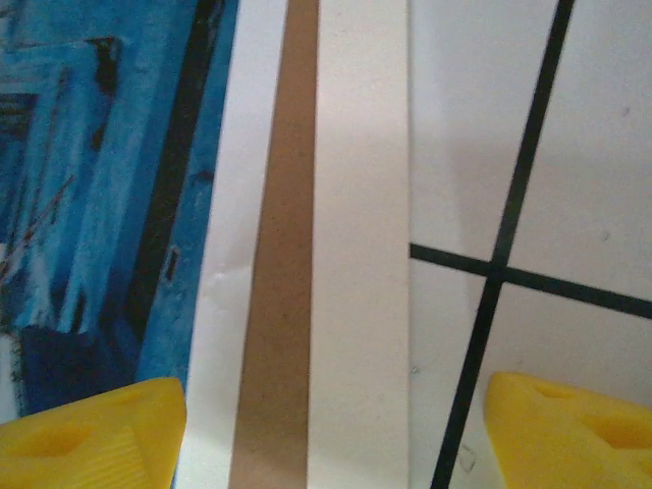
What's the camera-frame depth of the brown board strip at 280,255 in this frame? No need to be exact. Somewhere near 111 millimetres.
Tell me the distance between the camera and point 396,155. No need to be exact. Looks like 105 millimetres.
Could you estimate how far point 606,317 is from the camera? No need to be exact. About 87 millimetres.
